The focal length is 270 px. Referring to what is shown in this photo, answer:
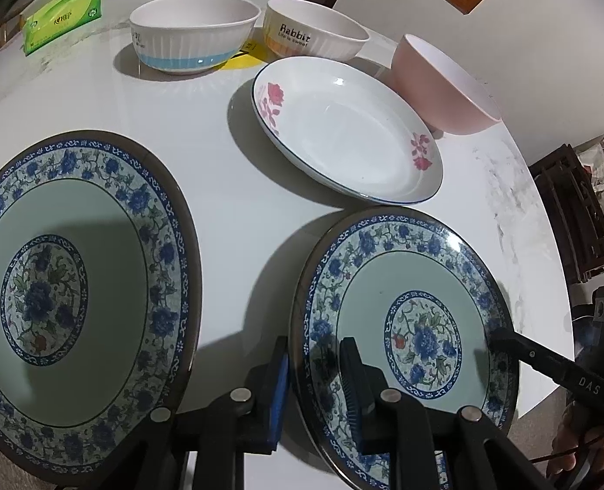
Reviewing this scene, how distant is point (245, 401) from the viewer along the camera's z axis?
0.231ft

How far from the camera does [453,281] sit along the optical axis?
18.4 cm

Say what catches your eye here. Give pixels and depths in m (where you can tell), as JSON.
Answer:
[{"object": "pink bowl", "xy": [446, 89], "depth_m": 0.197}, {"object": "blue-banded white bowl", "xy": [189, 37]}, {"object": "white marble table", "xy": [232, 189], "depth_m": 0.161}, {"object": "green tissue pack", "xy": [62, 14]}, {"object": "larger blue-flowered plate", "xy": [59, 294]}, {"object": "small blue-flowered plate", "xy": [412, 320], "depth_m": 0.160}]

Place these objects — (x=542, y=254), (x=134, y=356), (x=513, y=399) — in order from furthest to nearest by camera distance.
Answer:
(x=542, y=254) > (x=513, y=399) > (x=134, y=356)

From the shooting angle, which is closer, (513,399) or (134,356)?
(134,356)

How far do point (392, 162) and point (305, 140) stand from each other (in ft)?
0.264

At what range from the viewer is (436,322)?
0.166m

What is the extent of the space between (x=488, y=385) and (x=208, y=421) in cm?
20.5

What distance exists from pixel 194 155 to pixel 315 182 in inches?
3.37

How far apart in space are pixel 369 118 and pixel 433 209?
0.109 m

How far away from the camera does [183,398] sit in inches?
4.22

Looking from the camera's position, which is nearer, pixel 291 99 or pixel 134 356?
pixel 134 356

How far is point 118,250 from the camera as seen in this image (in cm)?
11.7

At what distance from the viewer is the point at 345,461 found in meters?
0.093

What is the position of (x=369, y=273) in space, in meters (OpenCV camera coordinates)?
(0.040, 0.017, 0.155)

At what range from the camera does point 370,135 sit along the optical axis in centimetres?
22.7

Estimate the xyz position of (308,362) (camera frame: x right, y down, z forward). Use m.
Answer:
(0.002, 0.053, 0.112)

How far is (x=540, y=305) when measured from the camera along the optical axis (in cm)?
26.5
